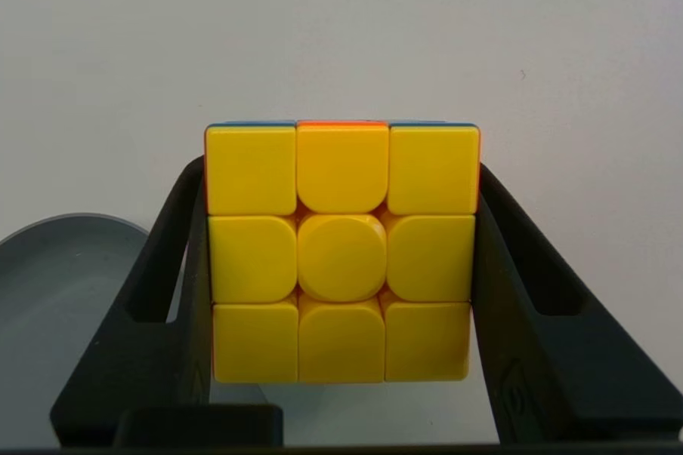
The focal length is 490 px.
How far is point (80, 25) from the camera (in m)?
0.214
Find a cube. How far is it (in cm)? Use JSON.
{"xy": [342, 327], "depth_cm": 11.4}
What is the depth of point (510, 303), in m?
0.090
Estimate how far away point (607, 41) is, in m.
0.189
